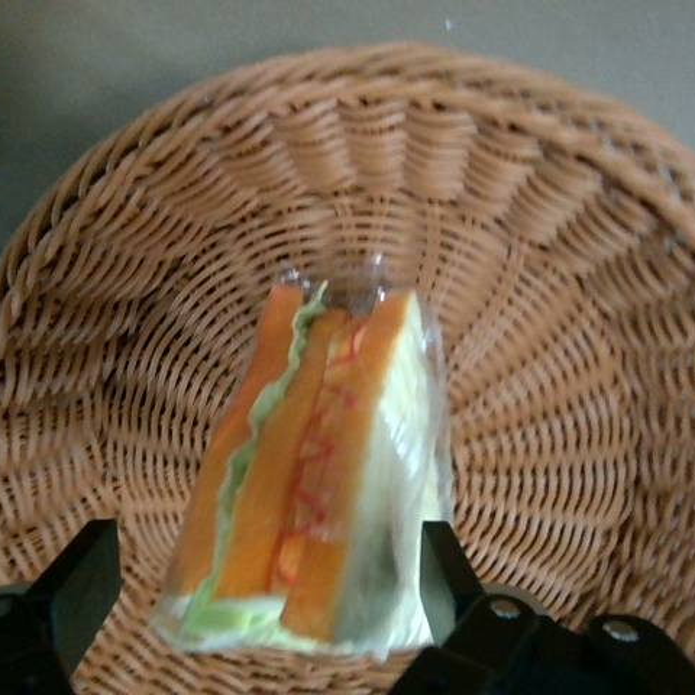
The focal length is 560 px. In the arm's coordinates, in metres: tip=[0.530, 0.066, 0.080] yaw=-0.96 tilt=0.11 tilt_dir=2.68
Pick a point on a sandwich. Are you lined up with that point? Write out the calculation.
Sandwich: pixel (319, 479)
Going straight down, the gripper lands at: (273, 534)
Error right in the image ≈ 0.016 m
Error up in the image ≈ 0.030 m
Image right, in the arm's axes = (cos(yaw), sin(yaw)) = (cos(-0.96), sin(-0.96)) = (0.574, -0.819)
Image up, in the arm's axes = (-sin(yaw), cos(yaw)) = (0.819, 0.574)
Move = error right × image right + error up × image up = 0.016 × (0.574, -0.819) + 0.030 × (0.819, 0.574) = (0.034, 0.004) m
Goal = tip + move = (0.530, 0.066) + (0.034, 0.004) = (0.564, 0.070) m
Length of the move = √(0.034² + 0.004²) = 0.034 m
Lined up (within 0.02 m)? 0.034 ≥ 0.02, so no
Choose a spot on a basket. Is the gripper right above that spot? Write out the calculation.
Basket: pixel (572, 290)
Going straight down, the gripper lands at: (273, 534)
Error right in the image ≈ 0.101 m
Error up in the image ≈ 0.065 m
Image right, in the arm's axes = (cos(yaw), sin(yaw)) = (cos(-0.96), sin(-0.96)) = (0.574, -0.819)
Image up, in the arm's axes = (-sin(yaw), cos(yaw)) = (0.819, 0.574)
Move = error right × image right + error up × image up = 0.101 × (0.574, -0.819) + 0.065 × (0.819, 0.574) = (0.111, -0.045) m
Goal = tip + move = (0.530, 0.066) + (0.111, -0.045) = (0.641, 0.021) m
Length of the move = √(0.111² + (-0.045)²) = 0.120 m
Lined up (within 0.02 m)? 0.120 ≥ 0.02, so no
